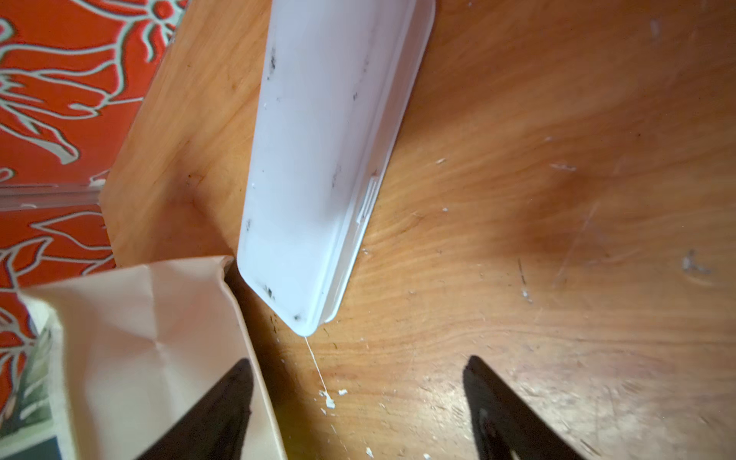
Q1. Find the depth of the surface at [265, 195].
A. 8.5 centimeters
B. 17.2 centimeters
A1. B

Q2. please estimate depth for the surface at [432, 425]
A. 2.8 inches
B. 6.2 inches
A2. B

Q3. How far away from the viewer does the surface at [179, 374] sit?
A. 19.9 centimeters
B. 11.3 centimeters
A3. A

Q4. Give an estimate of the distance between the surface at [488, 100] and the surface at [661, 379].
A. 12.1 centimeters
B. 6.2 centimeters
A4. A

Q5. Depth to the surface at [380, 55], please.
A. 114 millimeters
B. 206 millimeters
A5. A

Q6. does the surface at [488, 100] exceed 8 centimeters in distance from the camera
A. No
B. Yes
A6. B

